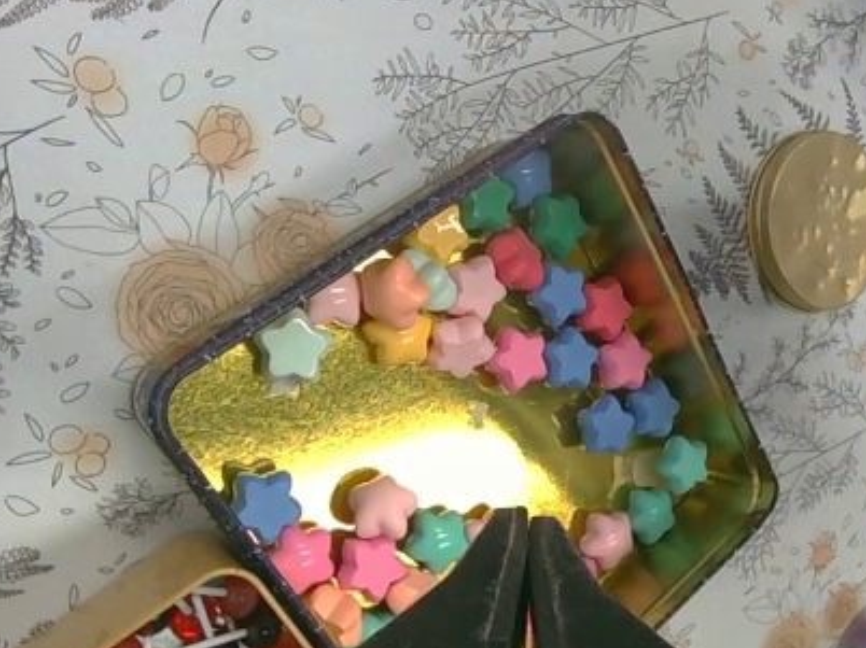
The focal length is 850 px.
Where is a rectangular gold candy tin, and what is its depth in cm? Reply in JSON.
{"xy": [468, 444], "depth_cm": 31.5}
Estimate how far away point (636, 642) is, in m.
0.088
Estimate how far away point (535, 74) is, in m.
0.319
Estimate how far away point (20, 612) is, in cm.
24.8
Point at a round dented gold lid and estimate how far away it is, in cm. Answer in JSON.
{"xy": [817, 205], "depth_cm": 38.7}
